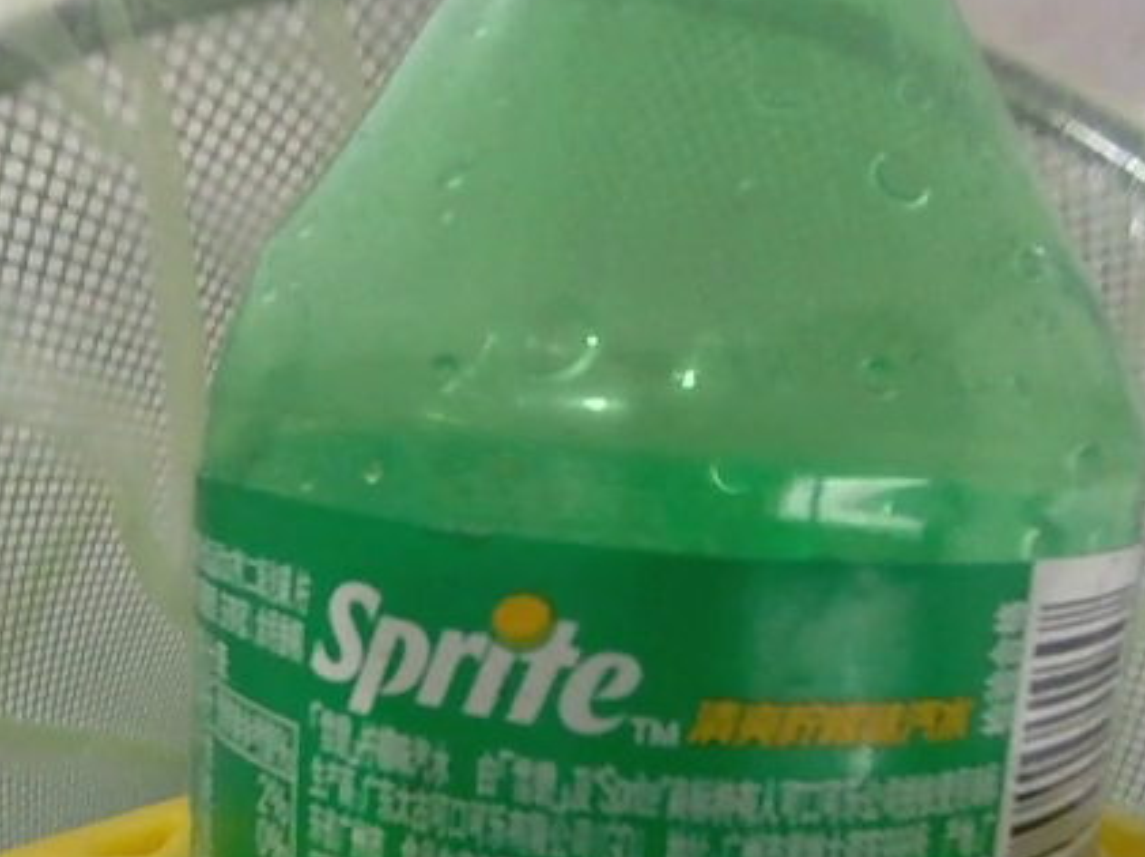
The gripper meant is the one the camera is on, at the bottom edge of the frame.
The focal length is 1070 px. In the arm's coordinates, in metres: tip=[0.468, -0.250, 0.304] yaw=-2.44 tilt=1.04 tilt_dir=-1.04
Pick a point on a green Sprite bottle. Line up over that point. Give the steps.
Green Sprite bottle: at (675, 553)
Where the gripper would land: (630, 849)
Offset right in the picture ≈ -0.012 m, after correcting for the viewing angle (in raw pixels, the point is right of the landing spot)
Offset up in the picture ≈ 0.005 m
Picture right, in the arm's axes = (cos(yaw), sin(yaw)) = (cos(-2.44), sin(-2.44)) = (-0.764, -0.645)
Picture up, in the arm's axes = (-sin(yaw), cos(yaw)) = (0.645, -0.764)
Move = offset right * picture right + offset up * picture up = -0.012 * (-0.764, -0.645) + 0.005 * (0.645, -0.764) = (0.012, 0.004) m
Goal = tip + move = (0.468, -0.250) + (0.012, 0.004) = (0.480, -0.246) m
Length of the move = sqrt(0.012^2 + 0.004^2) = 0.013 m
Lined up to begin with (within 0.02 m)? 0.013 < 0.02, so yes
